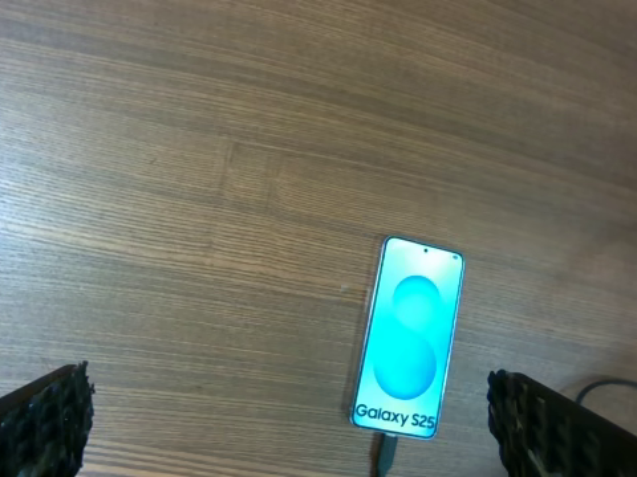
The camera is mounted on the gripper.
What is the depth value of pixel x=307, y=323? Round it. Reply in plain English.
Somewhere near 32cm.
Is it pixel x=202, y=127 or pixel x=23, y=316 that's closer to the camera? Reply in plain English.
Pixel x=23, y=316, I think.
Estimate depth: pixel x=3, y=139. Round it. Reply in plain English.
Somewhere near 28cm.
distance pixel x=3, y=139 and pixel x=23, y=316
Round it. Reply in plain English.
Straight line: 12cm.
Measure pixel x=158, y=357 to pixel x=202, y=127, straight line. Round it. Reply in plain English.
I get 17cm.
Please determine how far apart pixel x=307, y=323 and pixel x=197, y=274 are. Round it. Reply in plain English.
Straight line: 9cm.
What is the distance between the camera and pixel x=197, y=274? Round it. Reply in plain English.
Somewhere near 30cm.
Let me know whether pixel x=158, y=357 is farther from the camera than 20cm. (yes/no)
Yes
